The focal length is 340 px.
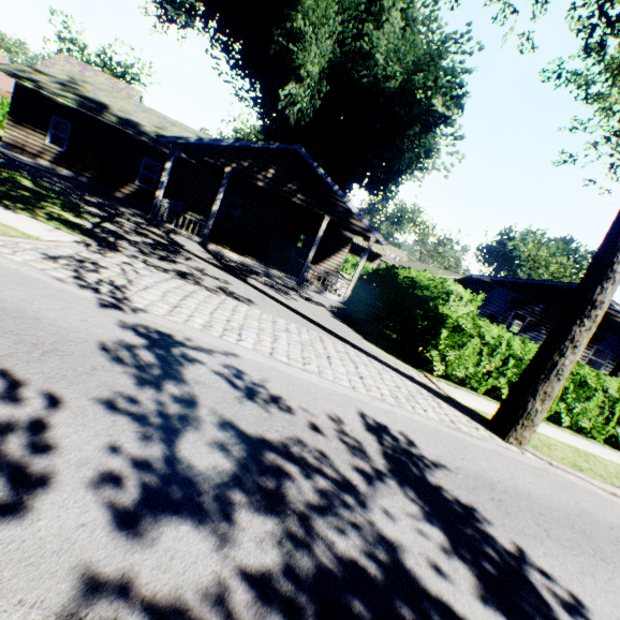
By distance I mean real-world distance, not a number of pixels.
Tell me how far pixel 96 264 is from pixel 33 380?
15.1 feet

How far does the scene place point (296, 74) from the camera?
2306 centimetres

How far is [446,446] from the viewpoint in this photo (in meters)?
6.13

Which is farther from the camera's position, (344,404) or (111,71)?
(111,71)

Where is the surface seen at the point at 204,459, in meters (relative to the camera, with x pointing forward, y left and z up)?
(3.41, 1.05, -1.50)

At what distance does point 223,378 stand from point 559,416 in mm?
11885

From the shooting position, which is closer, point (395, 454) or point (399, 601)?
point (399, 601)

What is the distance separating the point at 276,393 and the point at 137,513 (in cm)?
289

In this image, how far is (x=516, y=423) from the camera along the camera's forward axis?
768 centimetres

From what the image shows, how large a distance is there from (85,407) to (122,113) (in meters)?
22.6

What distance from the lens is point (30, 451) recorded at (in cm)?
272

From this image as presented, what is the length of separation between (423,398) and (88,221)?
11.4 m

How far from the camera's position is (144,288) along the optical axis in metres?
7.23

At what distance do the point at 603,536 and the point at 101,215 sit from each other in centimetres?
1628

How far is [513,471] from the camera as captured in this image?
20.9 feet

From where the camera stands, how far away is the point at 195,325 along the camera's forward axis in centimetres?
654

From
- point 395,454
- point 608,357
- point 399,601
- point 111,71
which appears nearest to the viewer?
point 399,601

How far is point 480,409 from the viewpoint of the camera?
9229 mm

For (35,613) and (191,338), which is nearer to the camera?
(35,613)

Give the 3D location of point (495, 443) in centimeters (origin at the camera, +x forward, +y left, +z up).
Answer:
(739, -403, -292)

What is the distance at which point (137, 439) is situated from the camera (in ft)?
10.8

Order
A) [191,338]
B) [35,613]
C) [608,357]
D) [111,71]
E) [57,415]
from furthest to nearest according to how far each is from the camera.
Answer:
[111,71], [608,357], [191,338], [57,415], [35,613]

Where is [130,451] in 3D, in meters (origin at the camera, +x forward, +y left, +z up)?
(3.12, 1.64, -1.29)
